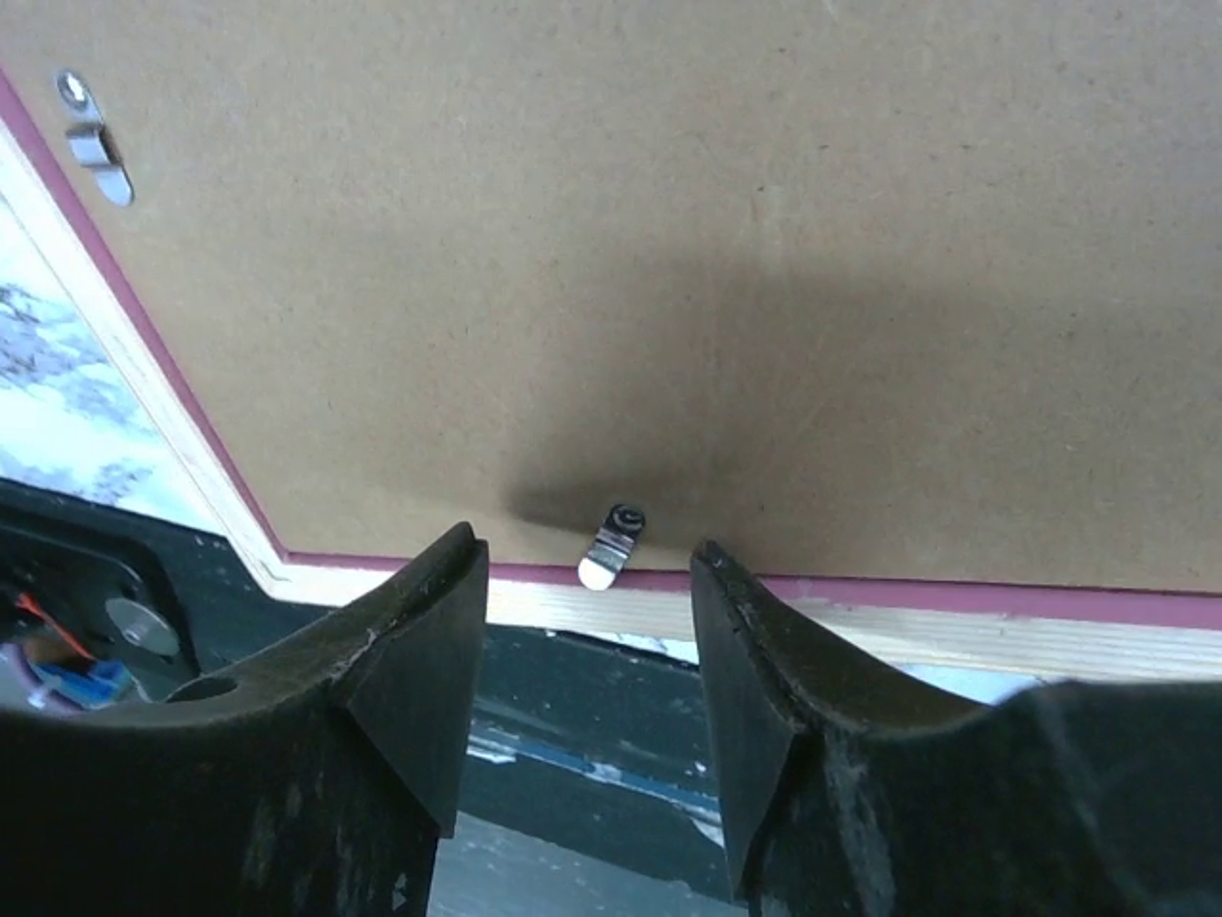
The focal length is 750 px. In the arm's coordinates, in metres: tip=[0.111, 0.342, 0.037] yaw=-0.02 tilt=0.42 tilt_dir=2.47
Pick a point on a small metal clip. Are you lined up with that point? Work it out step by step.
Small metal clip: pixel (617, 535)
Spot straight below the gripper: (616, 511)
Error right in the picture ≈ 0.000 m
Error up in the picture ≈ -0.006 m
Picture right, in the arm's axes = (cos(yaw), sin(yaw)) = (cos(-0.02), sin(-0.02)) = (1.000, -0.020)
Picture up, in the arm's axes = (-sin(yaw), cos(yaw)) = (0.020, 1.000)
Move = error right × picture right + error up × picture up = 0.000 × (1.000, -0.020) + (-0.006) × (0.020, 1.000) = (0.000, -0.006) m
Goal = tip + move = (0.111, 0.342) + (0.000, -0.006) = (0.111, 0.336) m
Distance to move = √(0.000² + (-0.006)²) = 0.006 m
Lined up (within 0.02 m)? 0.006 < 0.02, so yes
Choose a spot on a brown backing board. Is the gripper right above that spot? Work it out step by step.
Brown backing board: pixel (846, 287)
Spot straight below the gripper: (616, 511)
Error right in the picture ≈ 0.040 m
Error up in the picture ≈ 0.057 m
Picture right, in the arm's axes = (cos(yaw), sin(yaw)) = (cos(-0.02), sin(-0.02)) = (1.000, -0.020)
Picture up, in the arm's axes = (-sin(yaw), cos(yaw)) = (0.020, 1.000)
Move = error right × picture right + error up × picture up = 0.040 × (1.000, -0.020) + 0.057 × (0.020, 1.000) = (0.041, 0.056) m
Goal = tip + move = (0.111, 0.342) + (0.041, 0.056) = (0.152, 0.398) m
Distance to move = √(0.041² + 0.056²) = 0.069 m
Lined up (within 0.02 m)? 0.069 ≥ 0.02, so no
